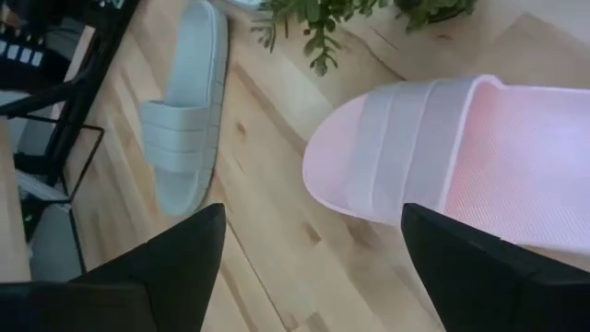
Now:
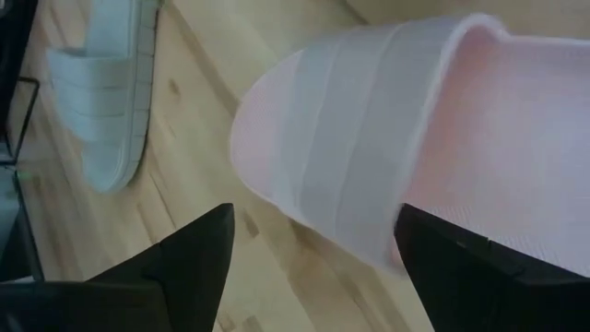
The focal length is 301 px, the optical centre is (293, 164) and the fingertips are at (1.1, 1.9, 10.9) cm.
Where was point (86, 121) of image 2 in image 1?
[172, 156]
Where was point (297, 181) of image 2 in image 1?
[366, 188]
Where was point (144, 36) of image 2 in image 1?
[217, 90]
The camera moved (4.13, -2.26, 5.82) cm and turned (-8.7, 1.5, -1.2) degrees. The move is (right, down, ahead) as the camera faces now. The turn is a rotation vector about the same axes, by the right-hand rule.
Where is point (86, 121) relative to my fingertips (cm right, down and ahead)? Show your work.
In image 1: (172, 156)
Lens distortion: small
With the camera's turn undone = (172, 156) rotated by (8.7, -1.5, 1.2) degrees = (161, 107)
Disparity in x = 161 - 86 = 75 px
Pixels from centre = 161 - 293 = -132 px
Depth = (focal length · move right - pixels from centre · move ahead) / disparity = (301 · 4.13 - (-132) · 5.82) / 75 = (1243.13 - (-768.24)) / 75 = 2011.37 / 75 = 26.8 cm
Right of the camera ≈ -18.7 cm
Down from the camera ≈ -3.9 cm
Offset = (right, down, depth) - fingertips = (-18.7, -3.9, 26.8) - (1.1, 1.9, 10.9) = (-19.8, -5.8, 15.9) cm
Between the fingers? no
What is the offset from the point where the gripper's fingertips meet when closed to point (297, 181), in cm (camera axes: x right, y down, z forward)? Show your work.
In image 1: (366, 188)
Lens distortion: small
With the camera's turn undone = (366, 188) rotated by (8.7, -1.5, 1.2) degrees = (358, 144)
Disparity in x = 358 - 297 = 61 px
Pixels from centre = 358 - 293 = 65 px
Depth = (focal length · move right - pixels from centre · move ahead) / disparity = (301 · 4.13 - 65 · 5.82) / 61 = (1243.13 - 378.3) / 61 = 864.83 / 61 = 14.2 cm
Right of the camera = (x - centre x) · depth / focal length = (297 - 293) · 14.2 / 301 = 0.2 cm
Down from the camera = (y - centre y) · depth / focal length = (181 - 164) · 14.2 / 301 = 0.8 cm
Offset = (right, down, depth) - fingertips = (0.2, 0.8, 14.2) - (1.1, 1.9, 10.9) = (-0.9, -1.1, 3.3) cm
Between the fingers? no
